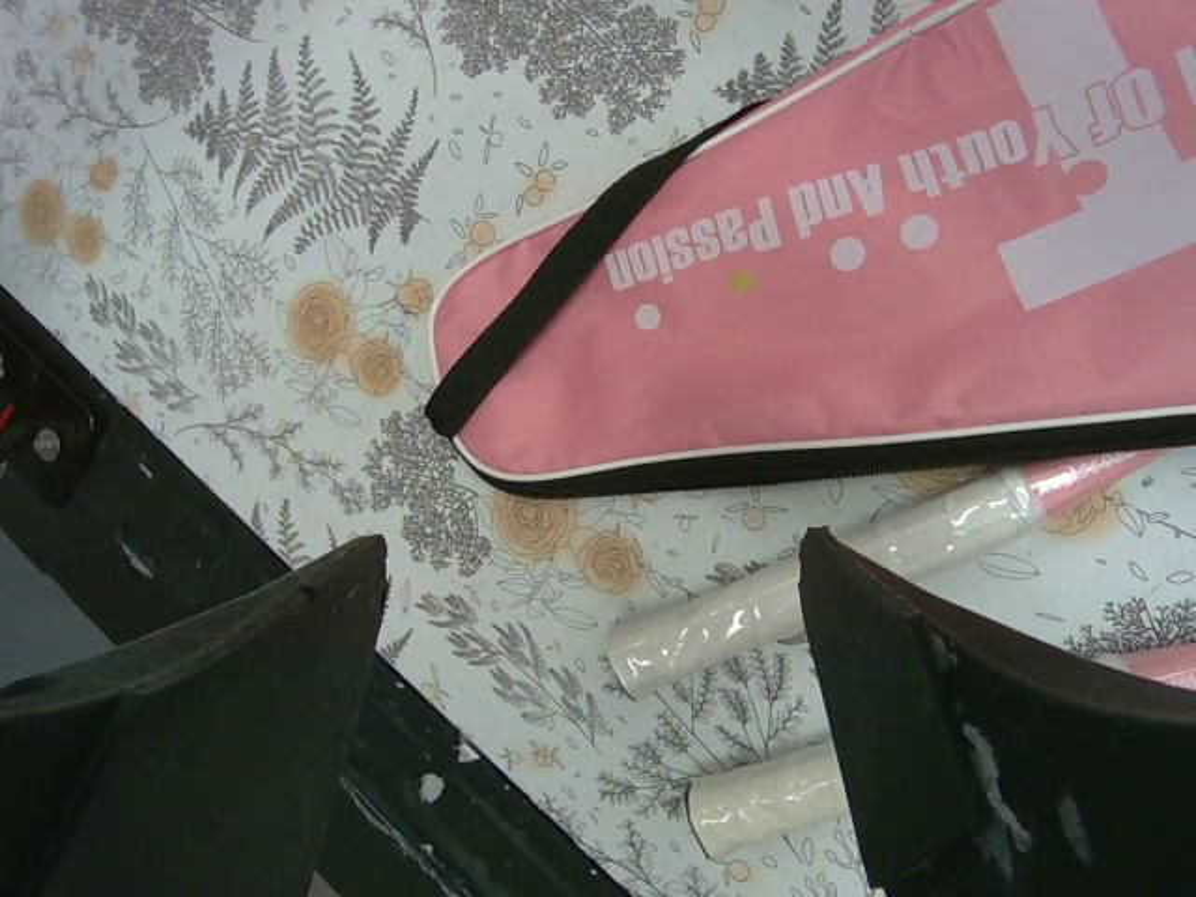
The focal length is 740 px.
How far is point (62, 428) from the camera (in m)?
0.426
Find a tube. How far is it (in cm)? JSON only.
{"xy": [662, 645], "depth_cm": 28.5}
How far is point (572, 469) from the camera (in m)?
0.290
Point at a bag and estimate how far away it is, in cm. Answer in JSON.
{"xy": [924, 260], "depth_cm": 25.1}
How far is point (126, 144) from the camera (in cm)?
40.2
